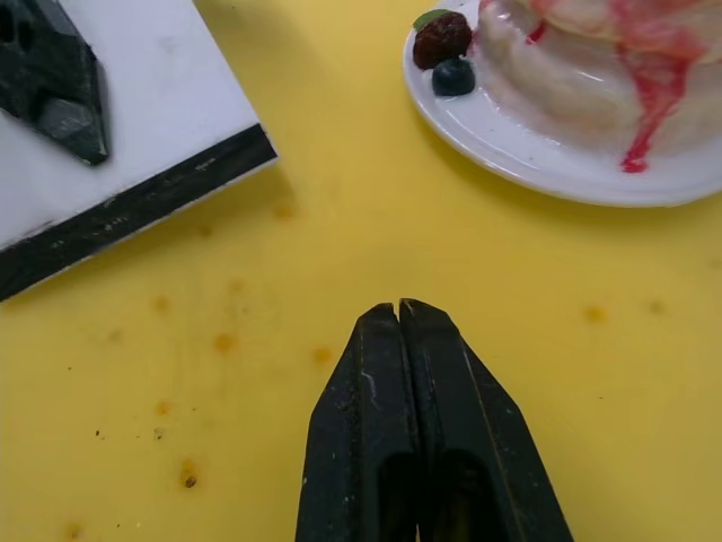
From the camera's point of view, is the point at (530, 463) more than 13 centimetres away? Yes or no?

no

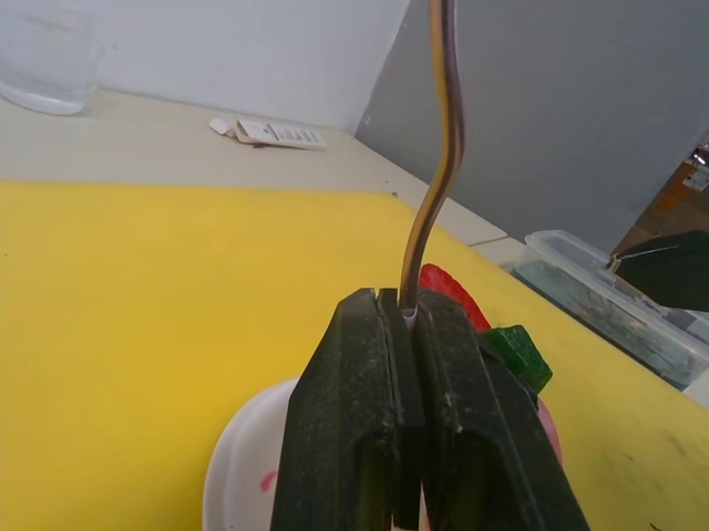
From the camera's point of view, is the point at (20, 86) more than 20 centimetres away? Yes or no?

yes

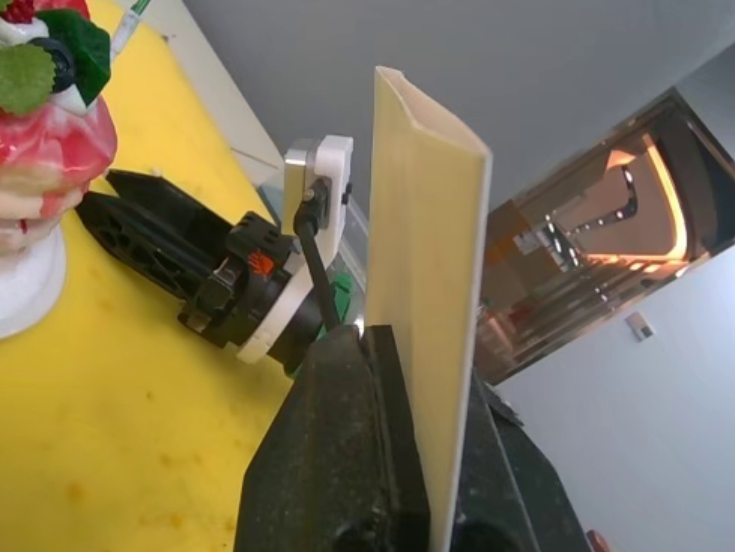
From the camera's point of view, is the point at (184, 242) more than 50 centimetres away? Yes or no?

no

